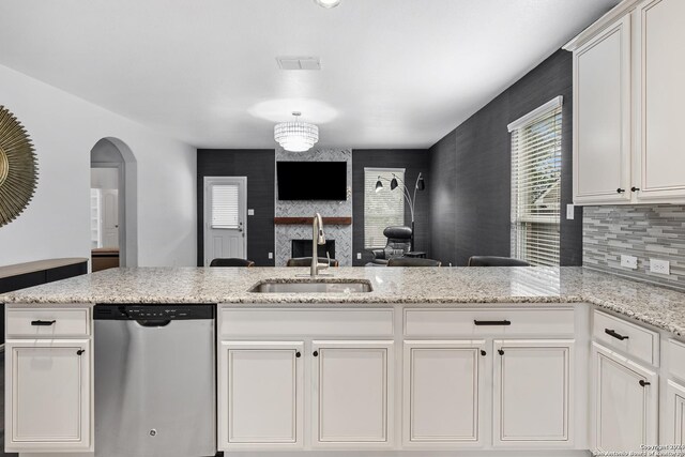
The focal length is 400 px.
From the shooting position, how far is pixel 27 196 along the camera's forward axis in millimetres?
3748

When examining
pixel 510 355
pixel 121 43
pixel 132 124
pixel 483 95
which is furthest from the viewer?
pixel 132 124

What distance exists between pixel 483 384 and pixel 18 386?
82.3 inches

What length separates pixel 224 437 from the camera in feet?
5.94

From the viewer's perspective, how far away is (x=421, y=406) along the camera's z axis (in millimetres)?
1812

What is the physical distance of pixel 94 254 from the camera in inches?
240

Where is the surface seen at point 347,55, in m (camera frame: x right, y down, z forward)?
(0.04, -1.39, 3.19)

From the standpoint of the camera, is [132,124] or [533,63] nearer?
[533,63]

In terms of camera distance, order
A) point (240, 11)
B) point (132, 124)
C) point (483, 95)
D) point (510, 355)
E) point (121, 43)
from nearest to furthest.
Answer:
point (510, 355)
point (240, 11)
point (121, 43)
point (483, 95)
point (132, 124)

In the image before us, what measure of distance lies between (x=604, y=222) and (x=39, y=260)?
16.0ft

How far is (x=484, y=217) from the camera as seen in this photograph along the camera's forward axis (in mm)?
4629

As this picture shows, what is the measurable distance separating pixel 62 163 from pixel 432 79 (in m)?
3.93

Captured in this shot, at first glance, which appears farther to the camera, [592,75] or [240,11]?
[240,11]

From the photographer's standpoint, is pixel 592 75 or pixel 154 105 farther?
pixel 154 105

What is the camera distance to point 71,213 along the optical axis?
436 centimetres

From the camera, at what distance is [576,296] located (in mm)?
1793

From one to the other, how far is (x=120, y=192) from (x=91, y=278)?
4040 millimetres

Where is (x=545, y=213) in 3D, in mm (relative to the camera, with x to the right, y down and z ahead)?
(1697, -125, 3330)

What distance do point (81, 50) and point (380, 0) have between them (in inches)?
95.7

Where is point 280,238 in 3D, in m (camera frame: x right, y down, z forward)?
(-1.22, 0.19, 7.91)

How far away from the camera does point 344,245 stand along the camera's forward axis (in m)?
7.91

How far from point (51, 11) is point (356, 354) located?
2.86 m

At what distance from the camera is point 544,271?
2.56m
